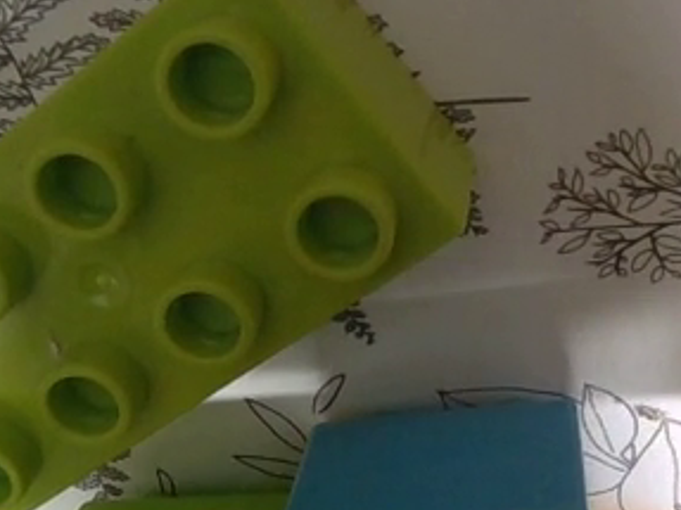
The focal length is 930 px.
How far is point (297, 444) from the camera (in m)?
0.118
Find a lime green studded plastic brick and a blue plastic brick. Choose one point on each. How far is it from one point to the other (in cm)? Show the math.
Lime green studded plastic brick: pixel (136, 243), depth ≈ 8.4 cm
Blue plastic brick: pixel (440, 480), depth ≈ 9.8 cm
Gap in the image plane ≈ 3.8 cm
Depth gap = 9.8 − 8.4 = 1.4 cm
Distance = √(gap in the image plane² + depth gap²) = √(3.8² + 1.4²) = 4.0 cm
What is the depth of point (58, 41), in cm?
9.7
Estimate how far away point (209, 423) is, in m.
0.117
